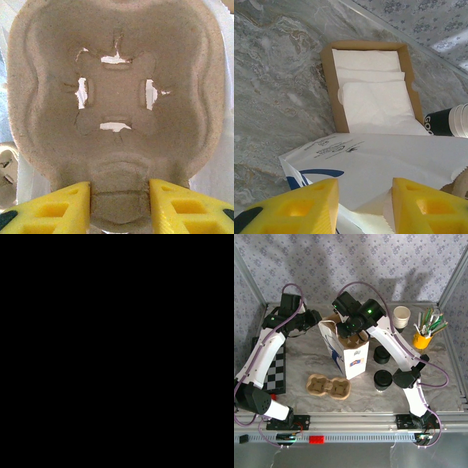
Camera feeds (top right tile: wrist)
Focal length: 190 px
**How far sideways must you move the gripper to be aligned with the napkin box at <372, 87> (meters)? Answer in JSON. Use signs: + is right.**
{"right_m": 0.017}

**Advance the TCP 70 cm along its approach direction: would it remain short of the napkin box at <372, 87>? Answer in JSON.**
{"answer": false}

